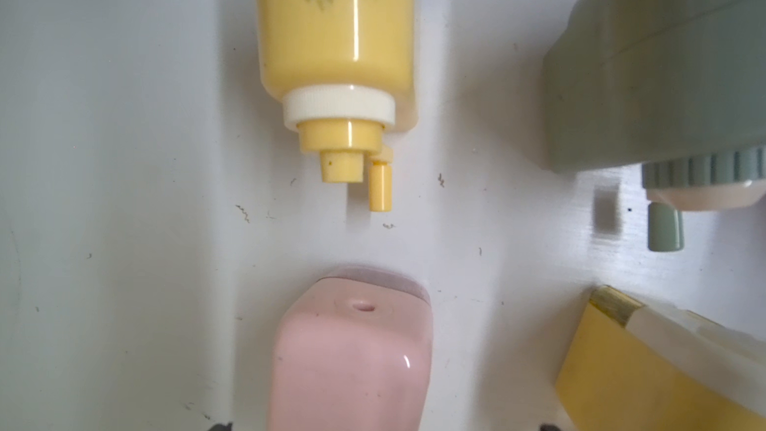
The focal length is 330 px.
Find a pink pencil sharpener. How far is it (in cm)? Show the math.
Position in the image: (353, 410)
Endpoints: (271, 387), (422, 416)
Size in the image = sqrt((422 - 271)**2 + (416 - 387)**2) = 154 px
Actual size ~ 5.0 cm
Depth = focal length * actual size / size in the image = 330 * 5.0 / 154 = 10.7 cm
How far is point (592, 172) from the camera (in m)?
0.152
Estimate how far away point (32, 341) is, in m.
0.214
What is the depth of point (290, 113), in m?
0.098
